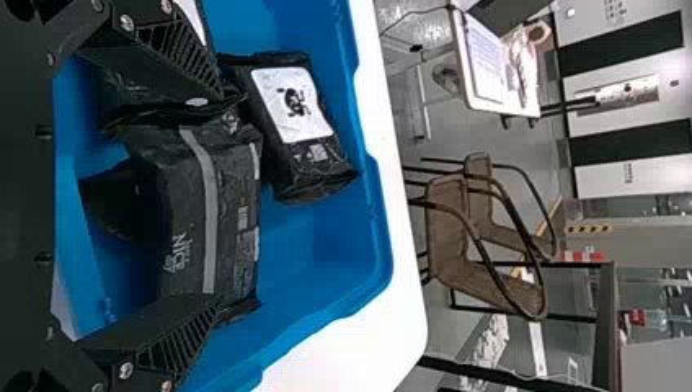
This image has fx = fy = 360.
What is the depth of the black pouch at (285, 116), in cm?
29.1
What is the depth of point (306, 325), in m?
0.254
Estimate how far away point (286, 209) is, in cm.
33.1
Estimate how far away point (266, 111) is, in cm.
26.3
